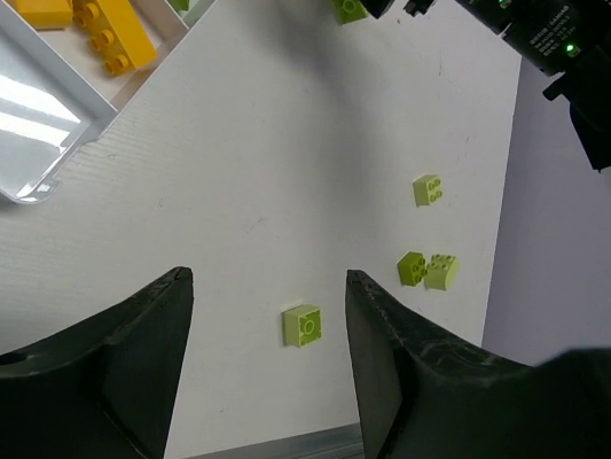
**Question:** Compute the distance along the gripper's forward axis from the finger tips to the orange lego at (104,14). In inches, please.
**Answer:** 7.3 inches

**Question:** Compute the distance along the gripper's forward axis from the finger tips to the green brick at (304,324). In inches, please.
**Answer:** 4.7 inches

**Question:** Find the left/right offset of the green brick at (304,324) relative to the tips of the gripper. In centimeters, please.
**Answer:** Right by 2.4 centimeters

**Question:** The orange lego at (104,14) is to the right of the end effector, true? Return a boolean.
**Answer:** False

